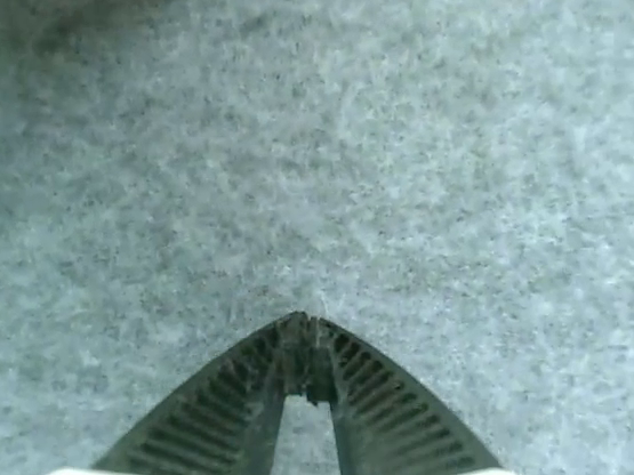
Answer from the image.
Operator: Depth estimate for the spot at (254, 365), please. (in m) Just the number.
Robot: 0.109
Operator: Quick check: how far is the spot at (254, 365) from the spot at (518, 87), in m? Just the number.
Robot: 0.106
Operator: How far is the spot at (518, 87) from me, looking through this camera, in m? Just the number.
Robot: 0.145
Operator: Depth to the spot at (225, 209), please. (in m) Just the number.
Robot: 0.143
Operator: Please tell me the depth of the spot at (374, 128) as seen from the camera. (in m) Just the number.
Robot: 0.145
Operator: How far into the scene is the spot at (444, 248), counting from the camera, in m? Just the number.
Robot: 0.140
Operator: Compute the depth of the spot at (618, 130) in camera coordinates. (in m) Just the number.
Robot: 0.142
